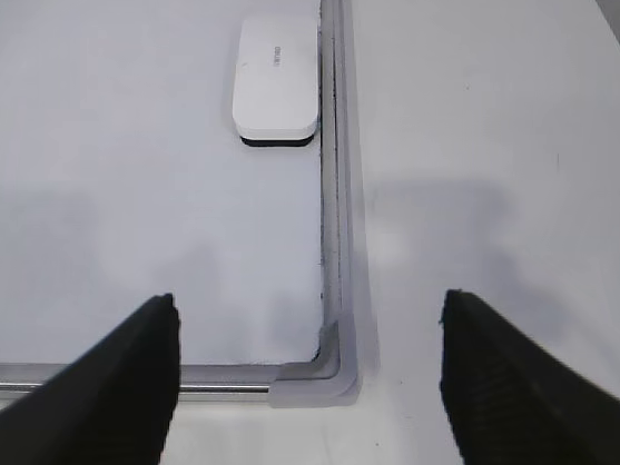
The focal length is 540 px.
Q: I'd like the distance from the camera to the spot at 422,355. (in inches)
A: Its depth is about 12.6 inches.
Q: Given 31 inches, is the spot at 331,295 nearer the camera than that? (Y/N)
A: Y.
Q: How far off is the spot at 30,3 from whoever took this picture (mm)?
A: Its depth is about 511 millimeters.
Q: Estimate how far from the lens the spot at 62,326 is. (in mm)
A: 326 millimeters or so.
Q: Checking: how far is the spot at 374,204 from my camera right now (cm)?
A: It's roughly 38.0 centimeters from the lens.
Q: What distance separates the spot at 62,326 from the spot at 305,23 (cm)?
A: Estimated: 28.8 centimeters.
